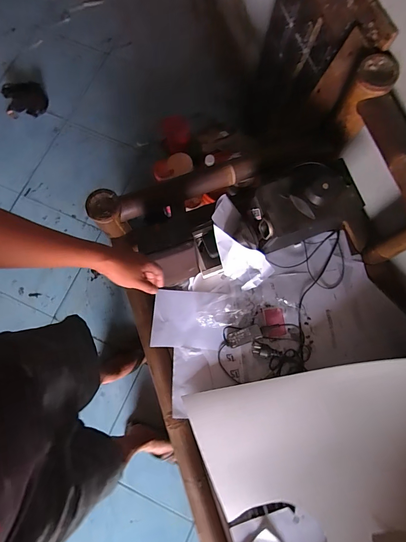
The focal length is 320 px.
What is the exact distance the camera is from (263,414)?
0.814 metres

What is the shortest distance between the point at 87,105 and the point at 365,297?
1398 mm

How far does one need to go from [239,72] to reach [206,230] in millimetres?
790

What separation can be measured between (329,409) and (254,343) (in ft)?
0.788

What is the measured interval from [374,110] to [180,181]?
0.485 metres

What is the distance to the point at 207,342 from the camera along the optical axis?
879mm

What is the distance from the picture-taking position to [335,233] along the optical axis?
3.047 ft

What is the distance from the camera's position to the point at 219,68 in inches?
51.70

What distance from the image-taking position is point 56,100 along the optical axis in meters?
1.455

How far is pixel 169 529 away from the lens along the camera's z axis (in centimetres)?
109.1

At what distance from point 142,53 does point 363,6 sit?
3.706 ft

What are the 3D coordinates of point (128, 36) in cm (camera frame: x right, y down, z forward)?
(-35.5, -111.1, 150.2)

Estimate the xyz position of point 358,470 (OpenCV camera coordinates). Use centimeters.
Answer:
(38.9, 49.8, 79.4)

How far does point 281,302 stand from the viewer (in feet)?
2.895

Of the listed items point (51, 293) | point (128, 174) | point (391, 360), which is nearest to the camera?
point (391, 360)

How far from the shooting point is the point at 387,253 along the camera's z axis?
80.0 cm

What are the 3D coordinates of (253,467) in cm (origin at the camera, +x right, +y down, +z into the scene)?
(12.6, 48.7, 78.5)

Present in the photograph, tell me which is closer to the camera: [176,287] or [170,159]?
[176,287]

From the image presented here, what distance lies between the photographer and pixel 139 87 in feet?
4.774

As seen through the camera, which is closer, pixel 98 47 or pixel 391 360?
pixel 391 360

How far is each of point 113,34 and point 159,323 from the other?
1429 mm

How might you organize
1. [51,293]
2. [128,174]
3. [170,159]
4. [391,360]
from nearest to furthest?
[391,360], [170,159], [51,293], [128,174]

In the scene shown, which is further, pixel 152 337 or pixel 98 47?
pixel 98 47
